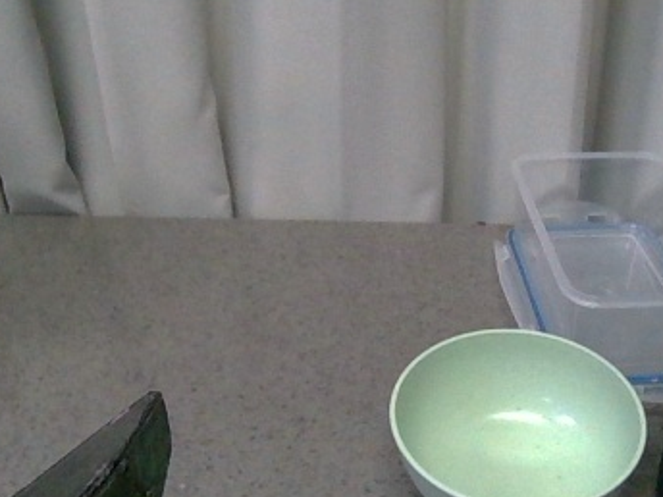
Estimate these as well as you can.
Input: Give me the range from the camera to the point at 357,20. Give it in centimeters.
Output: Approx. 60.3cm.
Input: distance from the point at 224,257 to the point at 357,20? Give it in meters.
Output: Approx. 0.231m.
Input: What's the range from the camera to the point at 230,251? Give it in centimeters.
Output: Approx. 68.9cm.
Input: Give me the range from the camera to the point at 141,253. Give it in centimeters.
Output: Approx. 69.6cm.
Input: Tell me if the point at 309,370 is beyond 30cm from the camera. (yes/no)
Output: Yes.
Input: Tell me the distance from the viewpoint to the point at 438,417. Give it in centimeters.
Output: Approx. 44.5cm.
